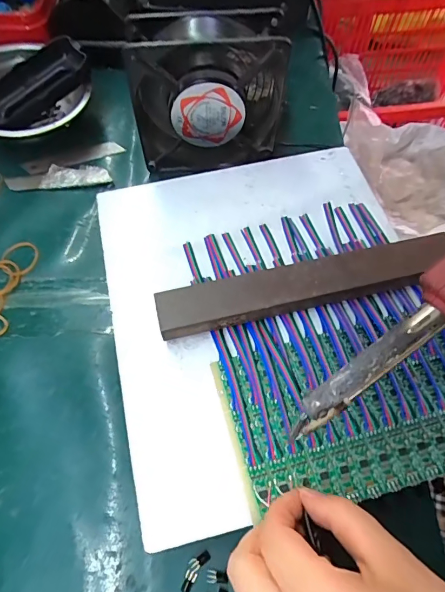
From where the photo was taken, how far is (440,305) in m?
0.19

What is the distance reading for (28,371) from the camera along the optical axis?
28.5 cm

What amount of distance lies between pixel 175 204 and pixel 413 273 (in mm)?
180

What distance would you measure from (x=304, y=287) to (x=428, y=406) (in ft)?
0.34

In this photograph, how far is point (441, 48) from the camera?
1416 mm

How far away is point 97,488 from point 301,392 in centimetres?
14.6

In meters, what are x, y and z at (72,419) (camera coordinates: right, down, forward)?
(-0.105, 0.086, 0.271)

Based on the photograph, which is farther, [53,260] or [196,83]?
[53,260]

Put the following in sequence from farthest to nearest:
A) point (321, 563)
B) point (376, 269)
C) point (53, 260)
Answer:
point (53, 260) → point (376, 269) → point (321, 563)

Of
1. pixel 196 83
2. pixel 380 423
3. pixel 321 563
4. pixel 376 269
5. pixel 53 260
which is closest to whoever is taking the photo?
pixel 321 563

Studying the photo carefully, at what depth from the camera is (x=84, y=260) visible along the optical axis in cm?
32.7

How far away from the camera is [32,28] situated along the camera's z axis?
398 mm

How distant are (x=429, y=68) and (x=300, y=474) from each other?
1779mm

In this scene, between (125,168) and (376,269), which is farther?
(125,168)

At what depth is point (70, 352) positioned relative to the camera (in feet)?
0.95

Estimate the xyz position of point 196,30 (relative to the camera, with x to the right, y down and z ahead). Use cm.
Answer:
(-2.0, -20.0, 29.0)

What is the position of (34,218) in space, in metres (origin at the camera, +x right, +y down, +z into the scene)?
(-0.170, -0.070, 0.345)

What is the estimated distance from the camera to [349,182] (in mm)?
327

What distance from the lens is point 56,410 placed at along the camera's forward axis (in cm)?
27.3

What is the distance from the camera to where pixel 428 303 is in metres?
0.20

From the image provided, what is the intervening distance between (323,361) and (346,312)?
0.130 feet

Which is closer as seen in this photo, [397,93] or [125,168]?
[125,168]

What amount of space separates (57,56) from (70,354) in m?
0.31
